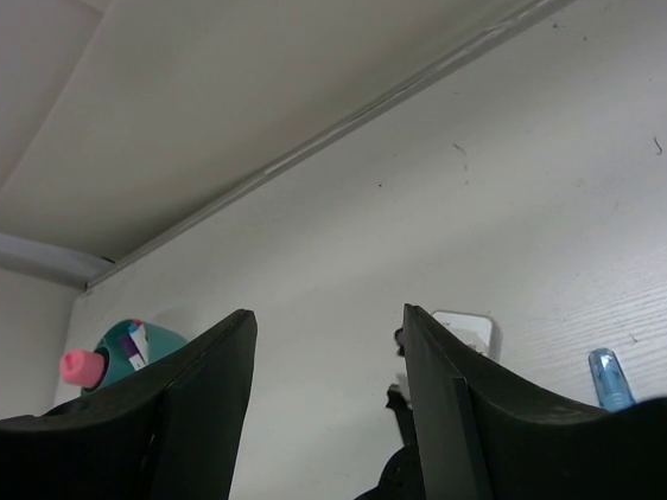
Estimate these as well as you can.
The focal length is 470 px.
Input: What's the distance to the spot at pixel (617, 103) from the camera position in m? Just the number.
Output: 0.45
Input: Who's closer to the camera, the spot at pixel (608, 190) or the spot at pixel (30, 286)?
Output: spot at pixel (608, 190)
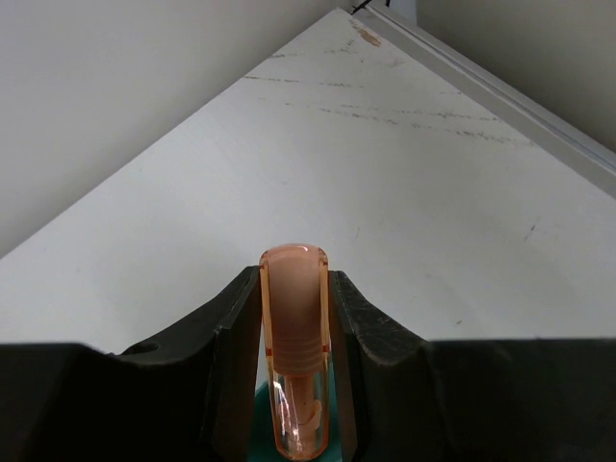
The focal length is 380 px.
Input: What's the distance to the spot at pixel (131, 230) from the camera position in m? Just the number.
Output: 0.33
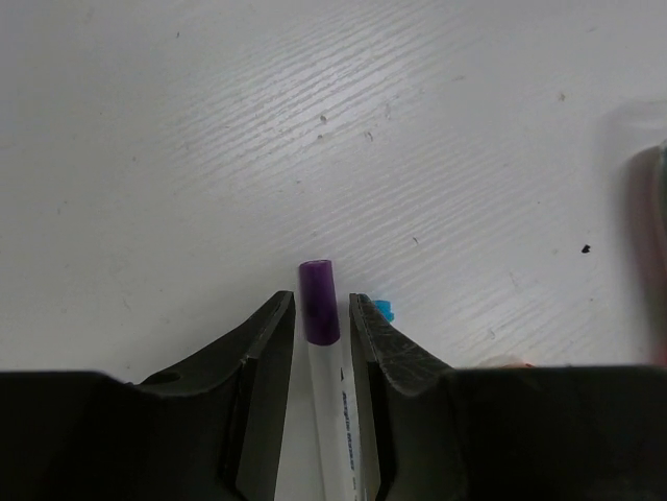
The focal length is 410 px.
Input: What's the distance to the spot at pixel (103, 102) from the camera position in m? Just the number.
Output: 0.14
